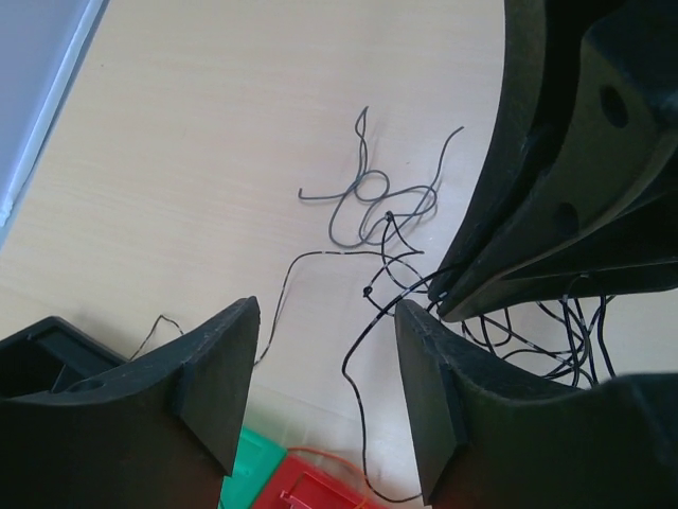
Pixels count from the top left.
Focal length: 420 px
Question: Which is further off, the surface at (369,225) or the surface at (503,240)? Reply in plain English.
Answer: In terms of distance to the camera, between the surface at (369,225) and the surface at (503,240) the larger belongs to the surface at (369,225).

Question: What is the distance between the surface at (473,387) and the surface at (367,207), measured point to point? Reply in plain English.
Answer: From the surface at (473,387) to the surface at (367,207) it is 0.276 m.

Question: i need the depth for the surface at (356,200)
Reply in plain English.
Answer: From the lens, the surface at (356,200) is about 0.342 m away.

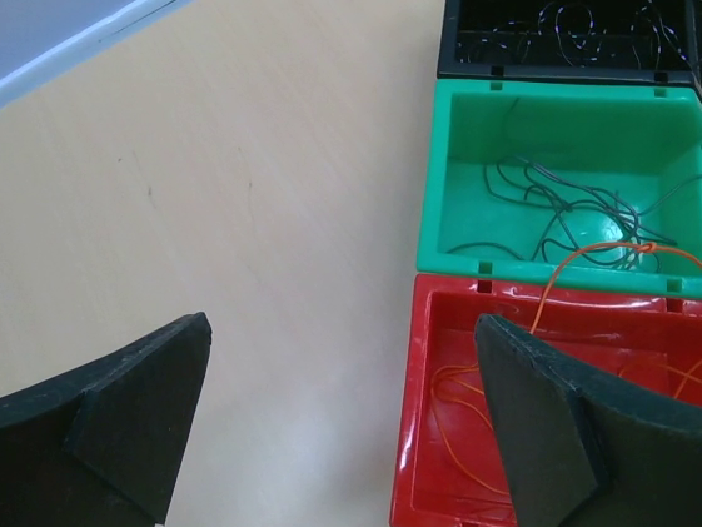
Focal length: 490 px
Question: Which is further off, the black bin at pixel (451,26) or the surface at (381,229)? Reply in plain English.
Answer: In terms of distance to the camera, between the black bin at pixel (451,26) and the surface at (381,229) the larger belongs to the surface at (381,229).

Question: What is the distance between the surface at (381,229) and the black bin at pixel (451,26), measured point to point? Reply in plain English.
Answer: From the surface at (381,229) to the black bin at pixel (451,26) it is 0.133 m.

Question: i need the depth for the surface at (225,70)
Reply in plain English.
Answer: From the lens, the surface at (225,70) is about 0.406 m away.

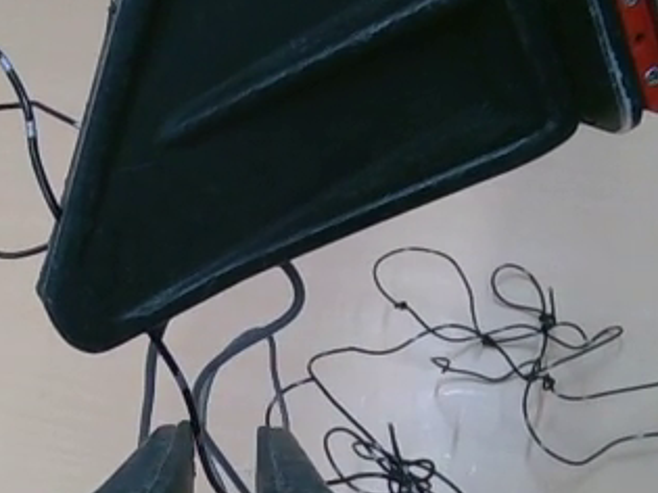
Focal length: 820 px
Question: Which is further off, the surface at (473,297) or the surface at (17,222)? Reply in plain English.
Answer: In terms of distance to the camera, between the surface at (473,297) and the surface at (17,222) the larger belongs to the surface at (17,222).

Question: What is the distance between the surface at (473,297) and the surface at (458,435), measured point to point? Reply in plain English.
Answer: From the surface at (473,297) to the surface at (458,435) it is 0.072 m.

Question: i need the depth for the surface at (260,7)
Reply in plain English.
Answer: From the lens, the surface at (260,7) is about 0.112 m away.

